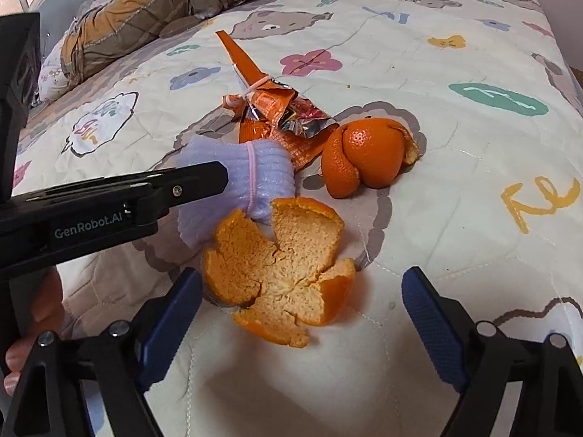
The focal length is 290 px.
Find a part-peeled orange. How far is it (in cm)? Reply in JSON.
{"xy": [366, 151], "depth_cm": 16.1}
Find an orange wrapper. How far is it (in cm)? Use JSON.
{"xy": [274, 112], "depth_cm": 18.5}
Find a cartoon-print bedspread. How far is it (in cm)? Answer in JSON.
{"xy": [498, 212], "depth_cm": 13.8}
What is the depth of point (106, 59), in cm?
84.3
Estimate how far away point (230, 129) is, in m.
0.258
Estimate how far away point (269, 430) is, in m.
0.089
